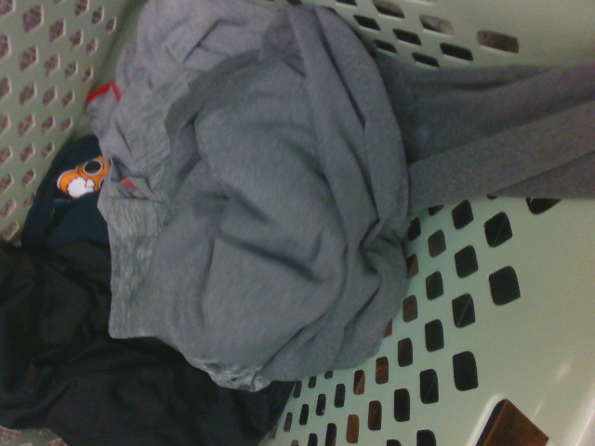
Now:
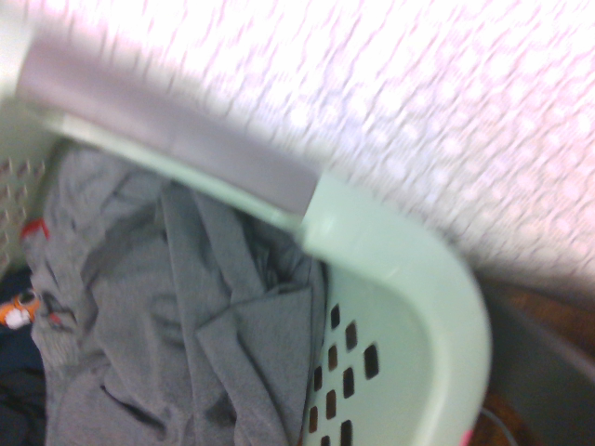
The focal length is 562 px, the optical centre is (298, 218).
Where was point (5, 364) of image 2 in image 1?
[67, 234]
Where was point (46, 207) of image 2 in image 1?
[118, 65]
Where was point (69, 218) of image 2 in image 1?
[145, 75]
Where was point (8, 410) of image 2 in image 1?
[70, 282]
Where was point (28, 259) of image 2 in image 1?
[93, 125]
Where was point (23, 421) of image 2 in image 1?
[85, 295]
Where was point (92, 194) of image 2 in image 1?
[175, 44]
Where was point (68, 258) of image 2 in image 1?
[141, 120]
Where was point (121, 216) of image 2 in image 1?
[206, 70]
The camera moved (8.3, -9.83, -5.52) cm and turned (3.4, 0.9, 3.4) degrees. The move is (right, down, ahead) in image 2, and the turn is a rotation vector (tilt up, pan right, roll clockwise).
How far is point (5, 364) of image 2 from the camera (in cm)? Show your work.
In image 1: (67, 234)
Lens distortion: small
Corrected for the turn = (67, 234) rotated by (-3.4, -0.9, -3.4) degrees = (58, 282)
Parallax in y = 282 - 364 = -82 px
Pixels from centre = 282 - 218 = 64 px
Depth = (focal length × move down - pixels from centre × move ahead) / parallax = (562 × (-9.83) - 64 × (-5.52)) / (-82) = (-5524.46 - (-353.28)) / (-82) = -5171.18 / (-82) = 63.1 cm
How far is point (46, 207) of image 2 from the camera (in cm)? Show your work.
In image 1: (118, 65)
Lens distortion: small
Corrected for the turn = (118, 65) rotated by (-3.4, -0.9, -3.4) degrees = (103, 111)
Parallax in y = 111 - 207 = -96 px
Pixels from centre = 111 - 218 = -107 px
Depth = (focal length × move down - pixels from centre × move ahead) / parallax = (562 × (-9.83) - (-107) × (-5.52)) / (-96) = (-5524.46 - 590.64) / (-96) = -6115.1 / (-96) = 63.7 cm
